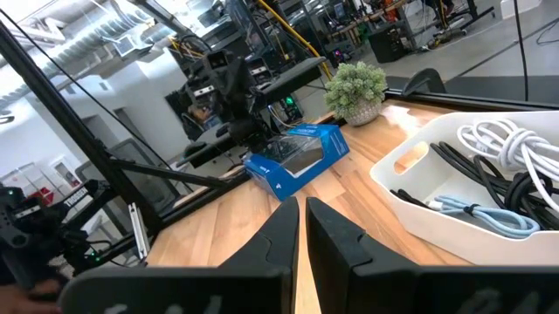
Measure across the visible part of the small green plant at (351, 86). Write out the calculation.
Physical size ~ 13.7 cm
Opposite edges: (325, 97), (384, 73)
Size in the image = sqrt((384 - 325)**2 + (97 - 73)**2) = 64 px
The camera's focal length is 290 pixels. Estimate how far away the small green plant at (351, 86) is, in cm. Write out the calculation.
Distance = focal length * physical size / size in the image = 290 * 13.7 / 64 = 62.1 cm
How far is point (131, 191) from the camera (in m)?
0.744
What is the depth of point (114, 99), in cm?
475.3
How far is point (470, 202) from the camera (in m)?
0.292
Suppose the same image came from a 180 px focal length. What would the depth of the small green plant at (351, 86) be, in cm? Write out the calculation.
Distance = focal length * physical size / size in the image = 180 * 13.7 / 64 = 38.5 cm
